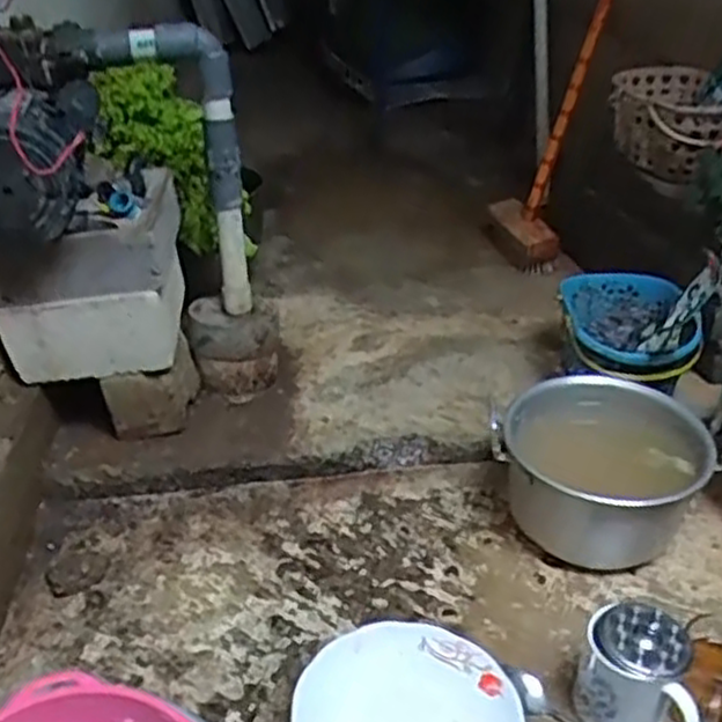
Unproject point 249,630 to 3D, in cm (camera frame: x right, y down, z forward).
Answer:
(-11.1, 26.8, 82.4)

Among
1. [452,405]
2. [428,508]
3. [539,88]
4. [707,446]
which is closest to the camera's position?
[707,446]

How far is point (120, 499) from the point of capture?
97.0cm

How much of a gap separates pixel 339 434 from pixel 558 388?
0.888ft

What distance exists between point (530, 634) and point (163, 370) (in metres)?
0.505

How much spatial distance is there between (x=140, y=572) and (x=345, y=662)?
0.260 meters

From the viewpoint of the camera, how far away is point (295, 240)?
1537 mm

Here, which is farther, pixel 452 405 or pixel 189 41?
pixel 452 405

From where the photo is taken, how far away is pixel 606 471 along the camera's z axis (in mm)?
933

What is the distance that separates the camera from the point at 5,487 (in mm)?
837

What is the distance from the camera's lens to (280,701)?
0.754 m

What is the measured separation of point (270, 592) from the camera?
0.865 meters

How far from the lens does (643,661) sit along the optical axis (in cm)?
68.8

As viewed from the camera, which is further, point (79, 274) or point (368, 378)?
point (368, 378)

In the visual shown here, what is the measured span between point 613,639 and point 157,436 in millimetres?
578

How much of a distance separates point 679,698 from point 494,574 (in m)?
0.250

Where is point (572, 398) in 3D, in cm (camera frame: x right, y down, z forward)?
(24.4, 4.4, 97.5)

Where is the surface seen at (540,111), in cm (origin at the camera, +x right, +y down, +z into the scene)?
(37.5, -51.8, 178.9)

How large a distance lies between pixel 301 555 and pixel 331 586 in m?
0.055

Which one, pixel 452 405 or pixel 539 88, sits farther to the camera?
pixel 539 88

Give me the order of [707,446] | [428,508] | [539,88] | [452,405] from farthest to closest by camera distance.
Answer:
[539,88]
[452,405]
[428,508]
[707,446]

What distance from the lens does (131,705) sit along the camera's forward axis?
0.630 m

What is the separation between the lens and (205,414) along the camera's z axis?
3.525ft
